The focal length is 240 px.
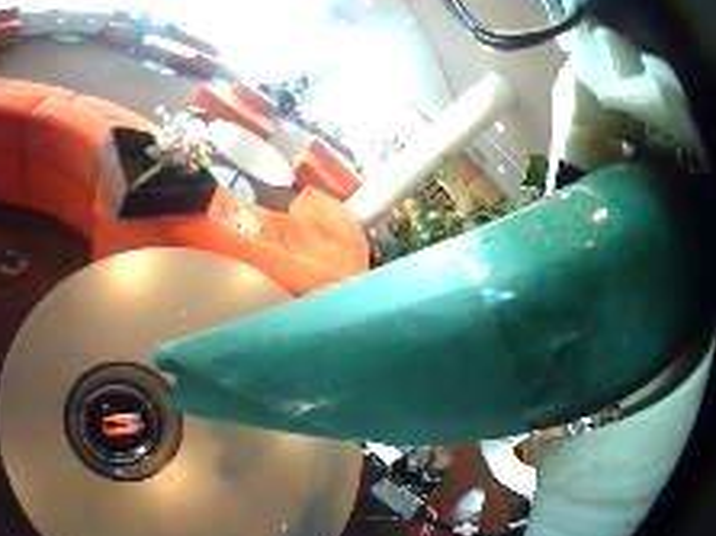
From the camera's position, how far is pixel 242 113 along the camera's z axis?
2.492m

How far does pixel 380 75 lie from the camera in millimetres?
4582

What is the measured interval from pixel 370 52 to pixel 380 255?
4.541 metres

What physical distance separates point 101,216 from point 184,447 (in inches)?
34.92

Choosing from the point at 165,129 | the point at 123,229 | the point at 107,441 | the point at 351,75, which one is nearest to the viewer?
the point at 107,441

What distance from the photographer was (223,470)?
0.330m

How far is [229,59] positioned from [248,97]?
2.411 meters

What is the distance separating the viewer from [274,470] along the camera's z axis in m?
0.413

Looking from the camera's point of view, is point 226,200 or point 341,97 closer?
point 226,200

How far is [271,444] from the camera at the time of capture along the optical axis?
1.463 ft

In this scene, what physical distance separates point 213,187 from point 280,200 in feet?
7.855

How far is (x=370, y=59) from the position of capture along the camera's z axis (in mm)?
4319

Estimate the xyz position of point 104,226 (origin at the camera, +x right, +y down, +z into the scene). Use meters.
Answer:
(-0.935, -0.165, 0.570)

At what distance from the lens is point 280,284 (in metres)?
1.008

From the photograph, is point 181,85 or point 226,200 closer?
point 226,200

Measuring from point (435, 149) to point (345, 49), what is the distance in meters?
3.581

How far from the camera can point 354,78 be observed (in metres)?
4.587

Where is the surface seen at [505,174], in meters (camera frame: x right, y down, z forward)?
(3.579, -2.123, 5.197)

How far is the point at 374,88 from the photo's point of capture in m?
4.763

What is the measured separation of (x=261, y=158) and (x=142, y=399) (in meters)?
2.177

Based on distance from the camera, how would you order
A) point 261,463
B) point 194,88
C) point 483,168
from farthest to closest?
point 483,168
point 194,88
point 261,463

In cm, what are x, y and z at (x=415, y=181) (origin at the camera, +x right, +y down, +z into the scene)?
(79.7, -113.4, 313.7)

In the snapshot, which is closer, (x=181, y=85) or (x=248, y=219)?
(x=248, y=219)
